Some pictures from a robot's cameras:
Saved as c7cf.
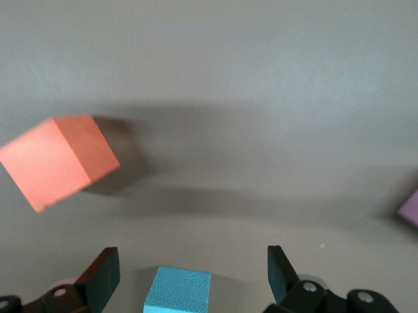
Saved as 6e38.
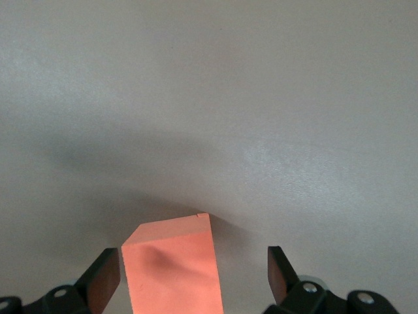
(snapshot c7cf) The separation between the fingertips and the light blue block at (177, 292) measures 11.7 cm.
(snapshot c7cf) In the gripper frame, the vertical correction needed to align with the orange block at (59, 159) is 5.2 cm up.
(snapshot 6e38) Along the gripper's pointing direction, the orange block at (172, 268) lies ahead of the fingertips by 0.9 cm.
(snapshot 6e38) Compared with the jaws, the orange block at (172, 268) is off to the left.
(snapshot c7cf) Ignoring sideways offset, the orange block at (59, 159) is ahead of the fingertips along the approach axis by 5.2 cm.
